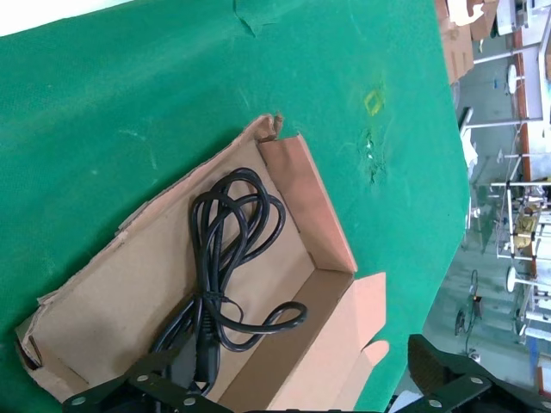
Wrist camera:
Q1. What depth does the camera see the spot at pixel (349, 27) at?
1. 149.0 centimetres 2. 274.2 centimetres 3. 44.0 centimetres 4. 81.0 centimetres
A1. 3.

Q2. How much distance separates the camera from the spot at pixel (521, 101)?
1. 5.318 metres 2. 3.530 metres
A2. 2.

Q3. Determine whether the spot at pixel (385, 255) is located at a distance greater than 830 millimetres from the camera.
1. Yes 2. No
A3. 2.

